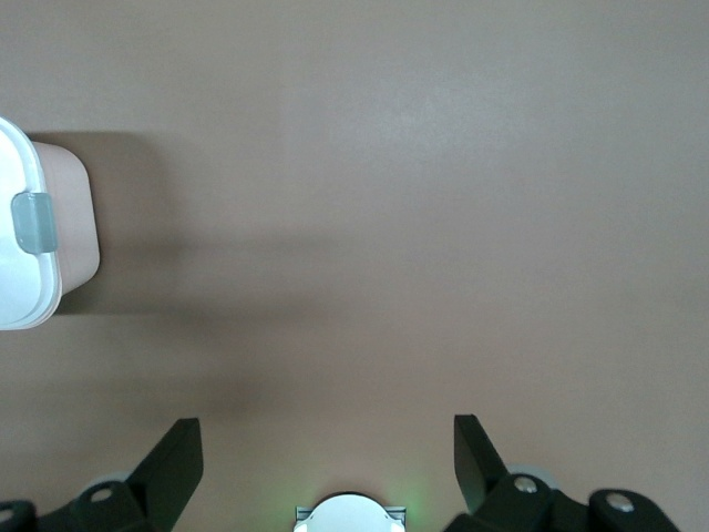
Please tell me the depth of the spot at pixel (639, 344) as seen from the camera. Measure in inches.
26.0 in
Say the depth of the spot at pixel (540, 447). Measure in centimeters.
69.9 cm
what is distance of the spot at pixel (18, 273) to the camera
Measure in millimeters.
471 mm
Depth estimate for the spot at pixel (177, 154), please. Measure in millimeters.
591 mm
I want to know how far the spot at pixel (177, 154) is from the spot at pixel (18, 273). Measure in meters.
0.239 m
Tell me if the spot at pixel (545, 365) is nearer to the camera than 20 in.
nope
